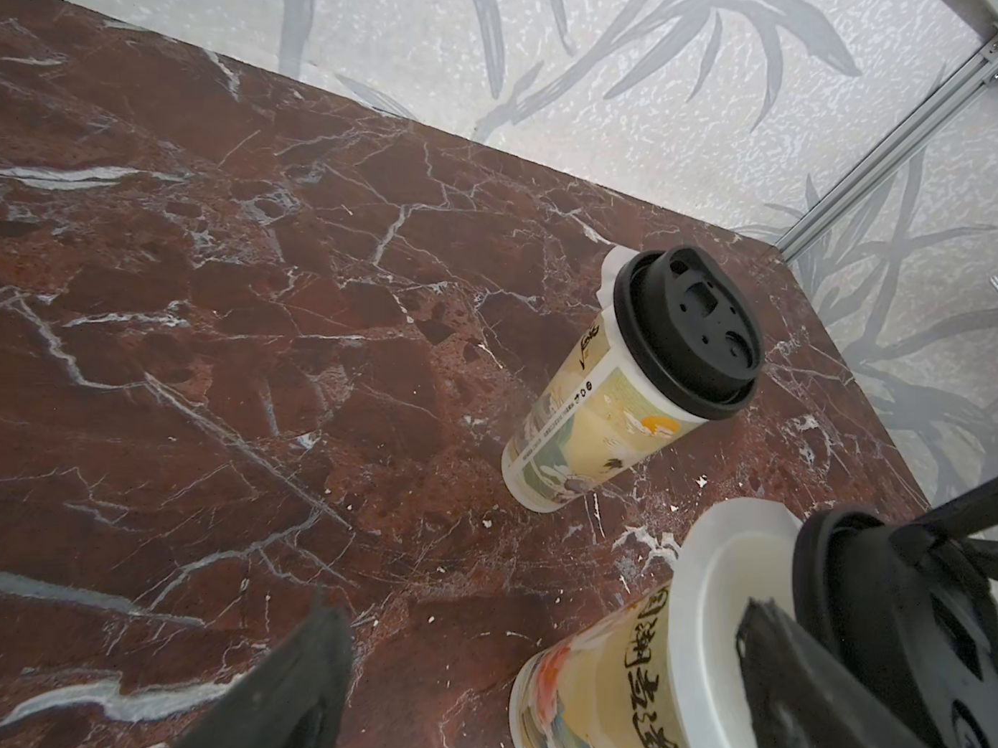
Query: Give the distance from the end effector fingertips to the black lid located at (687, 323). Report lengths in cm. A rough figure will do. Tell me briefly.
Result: Around 16 centimetres, I'd say.
